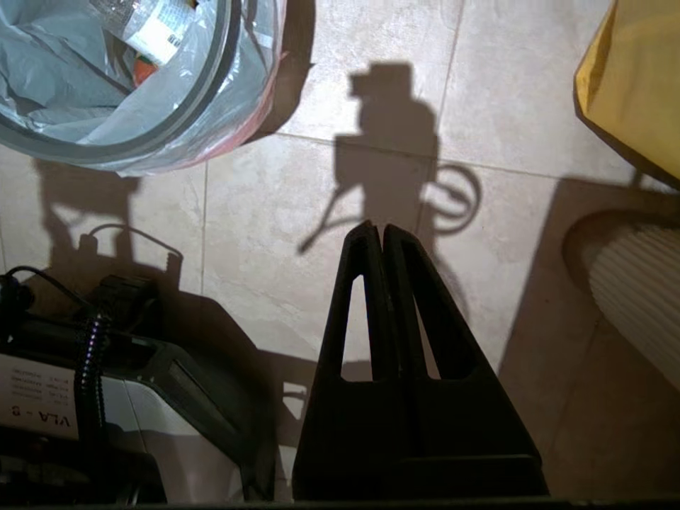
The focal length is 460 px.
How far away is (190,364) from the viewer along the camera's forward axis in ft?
1.802

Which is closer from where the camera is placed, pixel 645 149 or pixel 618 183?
pixel 645 149

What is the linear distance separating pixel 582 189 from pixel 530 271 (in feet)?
0.443

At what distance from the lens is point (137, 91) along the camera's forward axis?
385mm

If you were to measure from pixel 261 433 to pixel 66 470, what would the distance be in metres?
0.235

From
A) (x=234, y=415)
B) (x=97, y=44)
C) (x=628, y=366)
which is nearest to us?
(x=97, y=44)

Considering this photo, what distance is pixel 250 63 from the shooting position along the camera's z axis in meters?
0.360

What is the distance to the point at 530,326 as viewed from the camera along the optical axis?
2.302 feet

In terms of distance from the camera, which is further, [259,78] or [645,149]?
[645,149]

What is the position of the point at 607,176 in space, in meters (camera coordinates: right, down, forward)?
(0.366, -0.107, 0.615)

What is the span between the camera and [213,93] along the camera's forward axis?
351mm

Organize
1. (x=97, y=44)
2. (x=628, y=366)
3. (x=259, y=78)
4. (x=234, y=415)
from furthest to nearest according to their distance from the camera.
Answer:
(x=628, y=366) → (x=234, y=415) → (x=97, y=44) → (x=259, y=78)

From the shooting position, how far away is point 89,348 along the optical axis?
0.453 metres

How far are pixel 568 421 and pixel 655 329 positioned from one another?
1.253ft

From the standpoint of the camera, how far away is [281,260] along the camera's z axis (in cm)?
68.9

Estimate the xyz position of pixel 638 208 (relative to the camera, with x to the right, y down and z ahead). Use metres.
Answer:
(0.417, -0.065, 0.627)

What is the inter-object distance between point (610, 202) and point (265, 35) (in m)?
0.520

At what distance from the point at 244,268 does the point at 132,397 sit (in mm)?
266

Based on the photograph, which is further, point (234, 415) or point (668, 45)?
point (234, 415)

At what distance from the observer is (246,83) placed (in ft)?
1.190

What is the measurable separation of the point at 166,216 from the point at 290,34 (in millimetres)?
315

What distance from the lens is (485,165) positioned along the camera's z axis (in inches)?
24.42

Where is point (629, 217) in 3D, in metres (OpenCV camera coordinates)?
(0.380, -0.049, 0.590)
